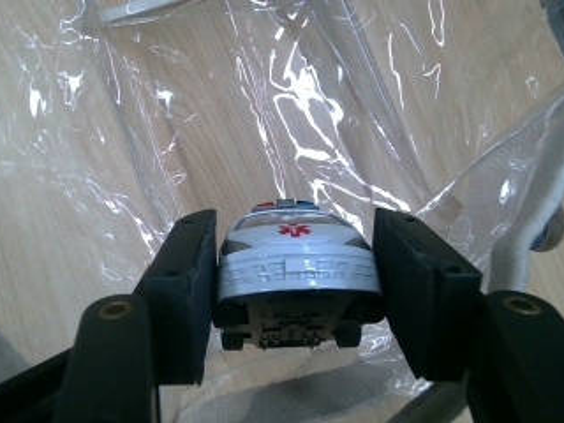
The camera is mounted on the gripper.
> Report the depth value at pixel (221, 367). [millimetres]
about 257 millimetres
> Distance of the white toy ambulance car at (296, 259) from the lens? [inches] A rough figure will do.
about 3 inches
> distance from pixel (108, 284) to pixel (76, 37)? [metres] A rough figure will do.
about 0.17 metres
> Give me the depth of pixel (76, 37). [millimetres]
about 262 millimetres
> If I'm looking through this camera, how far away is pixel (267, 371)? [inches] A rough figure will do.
about 10 inches
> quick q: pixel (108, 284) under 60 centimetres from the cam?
yes
